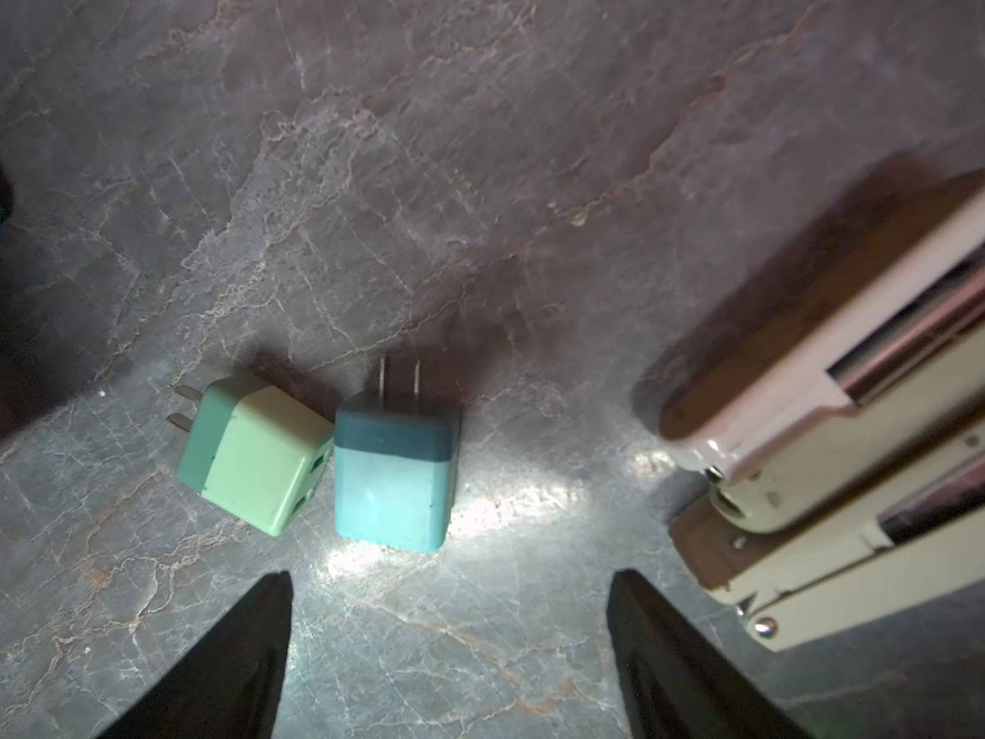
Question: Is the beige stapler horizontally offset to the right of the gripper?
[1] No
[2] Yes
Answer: 2

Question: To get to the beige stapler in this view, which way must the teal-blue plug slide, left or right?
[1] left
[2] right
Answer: 2

